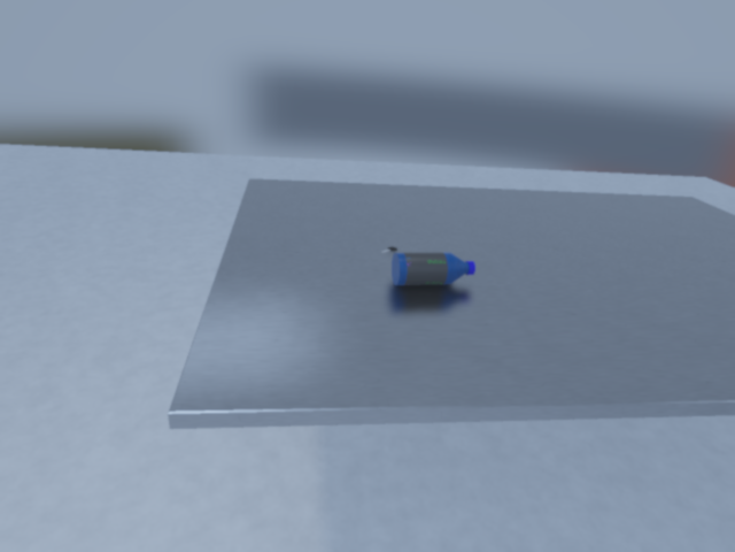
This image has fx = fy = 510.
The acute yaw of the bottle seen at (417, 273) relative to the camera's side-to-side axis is 11°.
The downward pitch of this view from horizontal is 25°.
